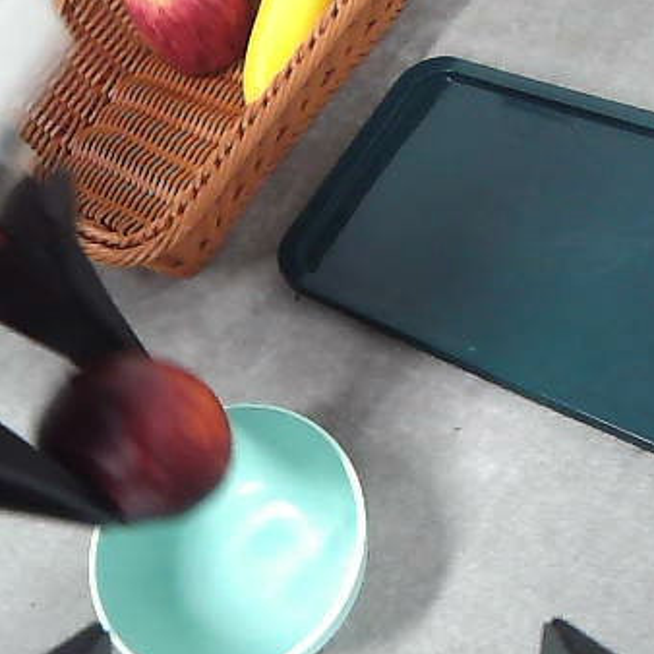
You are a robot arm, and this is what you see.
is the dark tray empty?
Yes, what's visible of it is.
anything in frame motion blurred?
Yes, the gripper and the fruit it's holding.
the red apple located at (188, 16) or the teal bowl located at (240, 562) nearer to camera
teal bowl
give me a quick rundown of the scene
Black gripper fingers are holding a dark red round fruit over a teal bowl. A wicker basket with a red fruit and something yellow in it is at the top left, and a dark teal tray is on the right. It's all on a grey surface.
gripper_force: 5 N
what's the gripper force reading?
5 N
